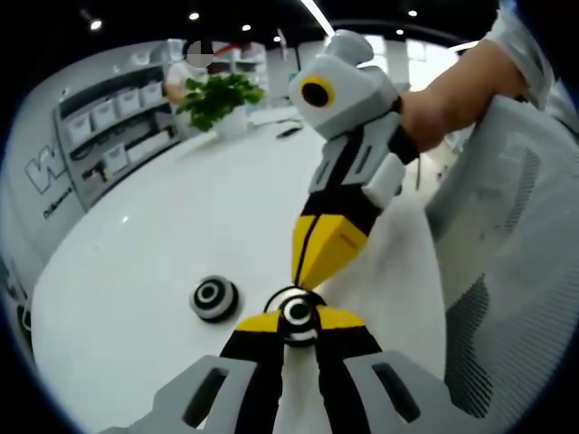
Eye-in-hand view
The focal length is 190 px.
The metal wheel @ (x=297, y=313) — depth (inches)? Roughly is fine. Around 5 in.
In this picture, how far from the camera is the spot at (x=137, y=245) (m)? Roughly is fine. Around 0.24 m.
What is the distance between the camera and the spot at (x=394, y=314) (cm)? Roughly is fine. Around 12 cm.
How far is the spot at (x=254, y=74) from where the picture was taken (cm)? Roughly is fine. Around 331 cm.
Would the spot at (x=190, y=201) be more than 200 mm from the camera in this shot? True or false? True.
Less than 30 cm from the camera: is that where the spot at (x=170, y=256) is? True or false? True.
